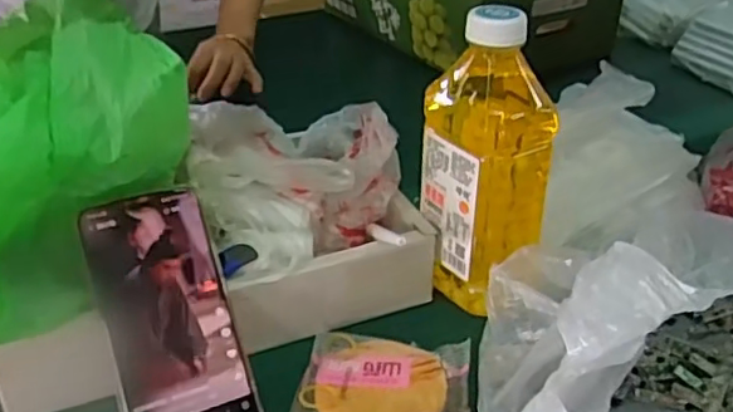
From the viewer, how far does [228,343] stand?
0.474 metres

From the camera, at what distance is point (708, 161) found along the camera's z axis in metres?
0.690

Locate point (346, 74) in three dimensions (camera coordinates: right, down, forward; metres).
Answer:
(-0.035, -0.228, 1.280)

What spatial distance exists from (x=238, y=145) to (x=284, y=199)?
64 millimetres

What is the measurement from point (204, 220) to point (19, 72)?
145 millimetres

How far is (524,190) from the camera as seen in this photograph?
53.6cm

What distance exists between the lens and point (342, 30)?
123.5 cm

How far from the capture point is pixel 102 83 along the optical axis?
1.312 ft

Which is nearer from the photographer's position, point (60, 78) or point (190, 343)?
point (60, 78)

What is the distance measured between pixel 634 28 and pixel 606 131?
0.538 meters

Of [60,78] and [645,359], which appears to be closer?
[60,78]

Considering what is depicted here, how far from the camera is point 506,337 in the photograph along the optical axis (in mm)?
522

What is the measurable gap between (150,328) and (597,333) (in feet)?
0.868

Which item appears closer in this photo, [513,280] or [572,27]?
[513,280]

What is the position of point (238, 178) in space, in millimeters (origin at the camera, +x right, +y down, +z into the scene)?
(-88, -19, 511)

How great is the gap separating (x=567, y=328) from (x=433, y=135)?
18.3cm

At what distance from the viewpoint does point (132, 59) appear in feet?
1.339

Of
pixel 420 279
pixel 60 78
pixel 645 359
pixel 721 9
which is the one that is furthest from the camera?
pixel 721 9

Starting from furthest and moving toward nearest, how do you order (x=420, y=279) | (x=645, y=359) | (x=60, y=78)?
(x=420, y=279), (x=645, y=359), (x=60, y=78)

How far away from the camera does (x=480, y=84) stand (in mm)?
505

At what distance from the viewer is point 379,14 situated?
1084 millimetres

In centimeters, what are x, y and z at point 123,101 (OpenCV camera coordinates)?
(-12.9, -5.6, 39.9)

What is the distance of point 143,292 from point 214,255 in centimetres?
5.0
